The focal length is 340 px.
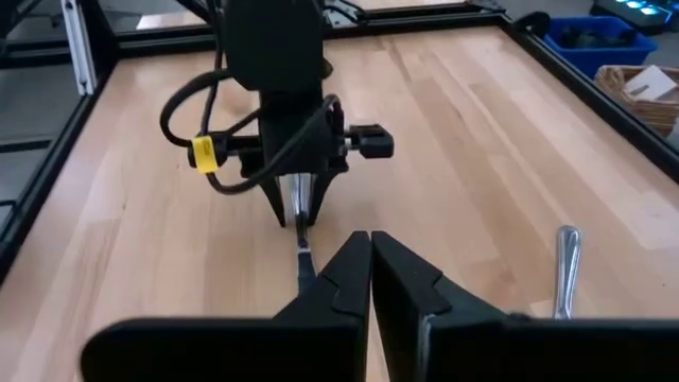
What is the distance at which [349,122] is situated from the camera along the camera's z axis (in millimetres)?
474

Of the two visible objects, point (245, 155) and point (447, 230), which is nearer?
point (245, 155)

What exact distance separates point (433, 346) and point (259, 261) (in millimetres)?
293

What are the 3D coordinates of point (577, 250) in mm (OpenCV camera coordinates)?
(232, 60, 332)

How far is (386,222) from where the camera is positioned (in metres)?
0.361

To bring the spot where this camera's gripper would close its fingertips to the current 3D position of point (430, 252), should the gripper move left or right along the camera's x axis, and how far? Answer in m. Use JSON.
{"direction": "right", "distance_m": 0.079}

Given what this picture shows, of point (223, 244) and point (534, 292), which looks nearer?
point (534, 292)

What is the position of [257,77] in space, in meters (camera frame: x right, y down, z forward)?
(-0.049, -0.067, 0.210)

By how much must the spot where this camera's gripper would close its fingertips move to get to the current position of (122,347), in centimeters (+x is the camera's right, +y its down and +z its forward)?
(-3.2, -0.2, -7.5)

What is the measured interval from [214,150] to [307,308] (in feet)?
0.841

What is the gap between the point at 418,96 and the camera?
1.692 feet

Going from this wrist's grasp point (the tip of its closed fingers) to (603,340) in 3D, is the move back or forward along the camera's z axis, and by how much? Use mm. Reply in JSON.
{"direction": "back", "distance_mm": 75}

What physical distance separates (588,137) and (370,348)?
1.297 feet

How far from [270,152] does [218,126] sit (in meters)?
0.237

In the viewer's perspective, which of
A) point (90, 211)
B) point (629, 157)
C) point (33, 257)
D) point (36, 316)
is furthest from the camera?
point (629, 157)

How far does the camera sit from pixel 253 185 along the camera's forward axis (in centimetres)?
26.5

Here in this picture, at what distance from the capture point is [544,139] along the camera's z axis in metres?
0.447

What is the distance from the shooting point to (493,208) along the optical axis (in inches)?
14.61

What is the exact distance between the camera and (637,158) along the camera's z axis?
1.377ft

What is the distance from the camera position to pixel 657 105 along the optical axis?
1.552m

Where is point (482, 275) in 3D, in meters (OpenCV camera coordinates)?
(0.133, 0.080, 0.319)

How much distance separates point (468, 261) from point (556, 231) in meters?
0.104

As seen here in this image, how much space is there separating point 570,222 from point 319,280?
378 mm

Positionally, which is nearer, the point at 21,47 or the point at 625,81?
the point at 21,47

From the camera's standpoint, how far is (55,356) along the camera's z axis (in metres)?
0.276

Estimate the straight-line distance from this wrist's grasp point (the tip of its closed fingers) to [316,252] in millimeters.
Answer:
235

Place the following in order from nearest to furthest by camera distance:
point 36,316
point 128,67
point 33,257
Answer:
point 36,316 < point 33,257 < point 128,67
